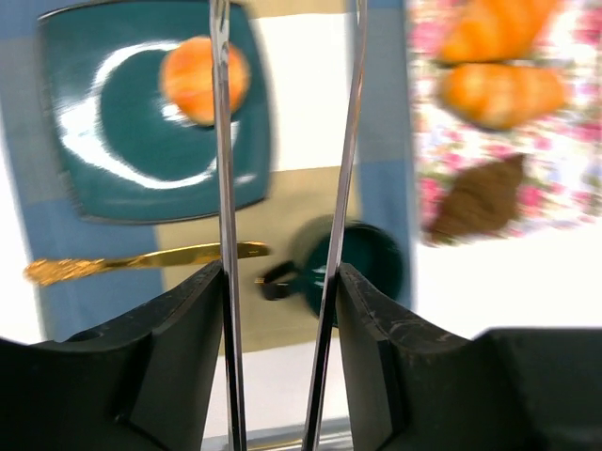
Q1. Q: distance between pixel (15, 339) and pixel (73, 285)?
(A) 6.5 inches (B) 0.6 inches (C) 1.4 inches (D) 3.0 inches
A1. D

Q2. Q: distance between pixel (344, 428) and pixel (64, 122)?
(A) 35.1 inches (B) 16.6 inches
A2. B

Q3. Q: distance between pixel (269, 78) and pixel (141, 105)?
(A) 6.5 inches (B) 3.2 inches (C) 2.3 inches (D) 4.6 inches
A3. D

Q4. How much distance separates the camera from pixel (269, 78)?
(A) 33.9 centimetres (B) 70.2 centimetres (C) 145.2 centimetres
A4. A

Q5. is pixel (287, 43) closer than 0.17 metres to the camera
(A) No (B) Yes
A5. A

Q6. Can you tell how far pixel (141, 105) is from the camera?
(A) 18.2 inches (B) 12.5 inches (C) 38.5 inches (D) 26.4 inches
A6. B

